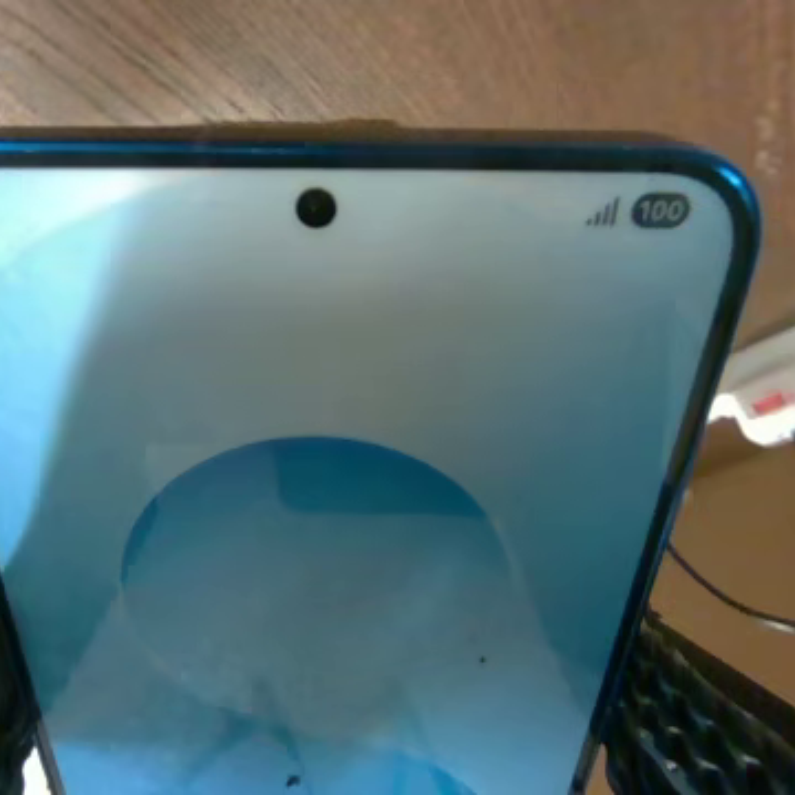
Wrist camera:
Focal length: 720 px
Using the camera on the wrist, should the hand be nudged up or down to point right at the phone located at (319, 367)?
up
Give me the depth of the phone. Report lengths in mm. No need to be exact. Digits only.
66
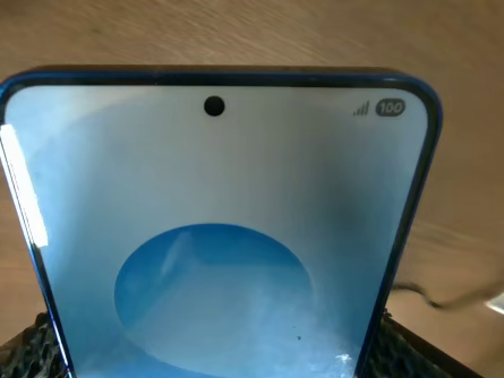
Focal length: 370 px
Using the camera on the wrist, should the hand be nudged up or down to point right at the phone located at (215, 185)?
up
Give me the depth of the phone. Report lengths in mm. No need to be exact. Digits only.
65
